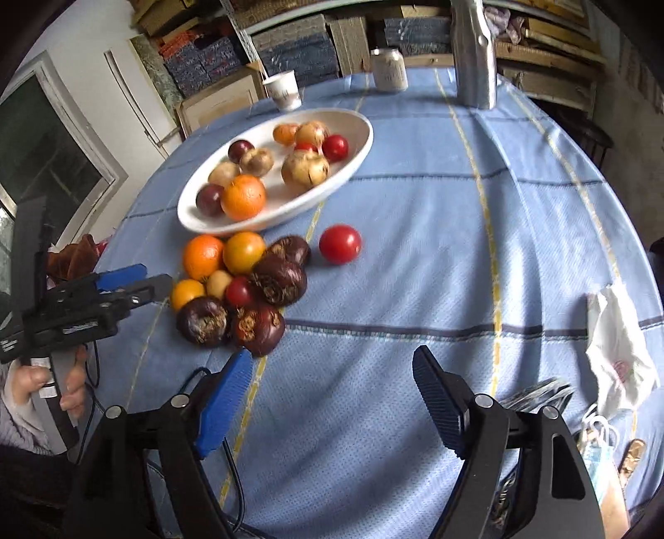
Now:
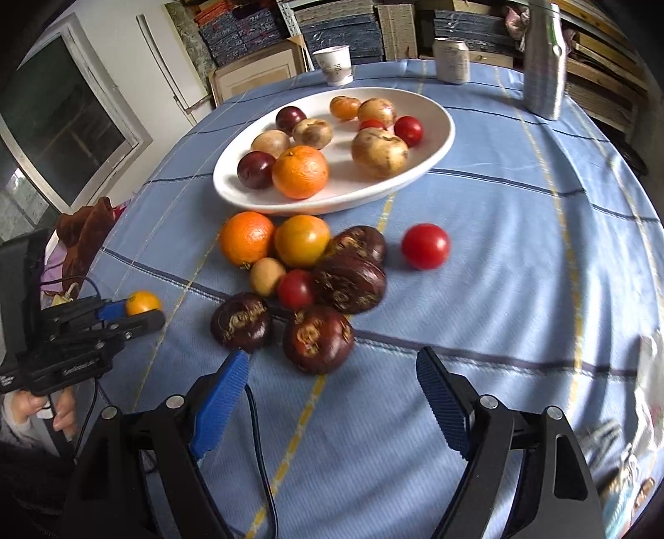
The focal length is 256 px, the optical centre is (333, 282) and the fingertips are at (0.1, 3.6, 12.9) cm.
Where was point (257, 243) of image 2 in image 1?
[210, 259]
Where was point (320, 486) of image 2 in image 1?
[268, 453]
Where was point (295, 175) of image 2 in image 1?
[236, 201]
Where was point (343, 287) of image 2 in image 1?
[268, 283]
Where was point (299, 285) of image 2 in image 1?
[241, 288]
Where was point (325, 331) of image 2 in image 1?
[258, 320]
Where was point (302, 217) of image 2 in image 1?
[241, 234]
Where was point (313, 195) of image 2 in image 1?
[253, 215]
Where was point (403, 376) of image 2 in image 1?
[326, 353]
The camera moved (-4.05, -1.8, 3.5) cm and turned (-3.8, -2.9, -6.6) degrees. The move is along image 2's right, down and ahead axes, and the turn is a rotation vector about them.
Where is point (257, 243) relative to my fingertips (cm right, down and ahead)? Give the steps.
In image 1: (210, 259)
Lens distortion: too large to triangulate
Estimated depth ≈ 17.5 cm
Right of the camera ≈ -5.4 cm
Down from the camera ≈ -2.8 cm
Offset = (right, down, depth) - fingertips = (-5.4, -2.8, 17.5) - (0.1, 3.6, 12.9) = (-5.5, -6.4, 4.6) cm
Would the fingertips close on that exact spot? no
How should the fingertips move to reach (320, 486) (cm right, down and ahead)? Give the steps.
In image 1: (268, 453)
Lens distortion: too large to triangulate
Estimated depth ≈ 11.2 cm
Right of the camera ≈ -0.7 cm
Down from the camera ≈ 11.7 cm
Offset = (right, down, depth) - fingertips = (-0.7, 11.7, 11.2) - (0.1, 3.6, 12.9) = (-0.8, 8.1, -1.7) cm
Would the fingertips close on that exact spot? no
